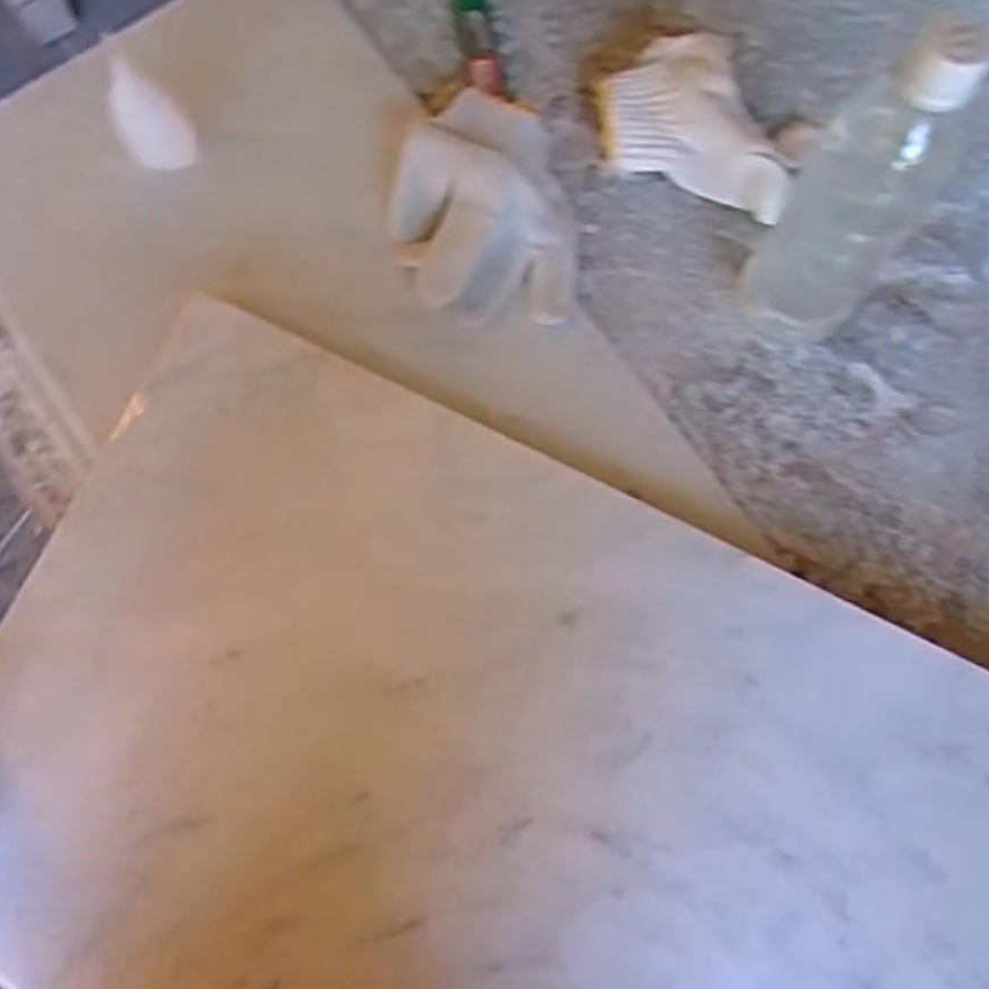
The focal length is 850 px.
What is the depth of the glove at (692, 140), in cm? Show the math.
Edges: (604, 163), (792, 163)
True size ≈ 12.1 cm
Apparent size = 792 - 604 = 188 px
Distance = focal length · true size / apparent size = 850 · 12.1 / 188 = 54.7 cm
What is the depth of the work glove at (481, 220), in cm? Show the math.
Edges: (475, 89), (476, 321)
True size ≈ 14.7 cm
Apparent size = √((476 - 475)² + (321 - 89)²) = 232 px
Distance = focal length · true size / apparent size = 850 · 14.7 / 232 = 53.9 cm
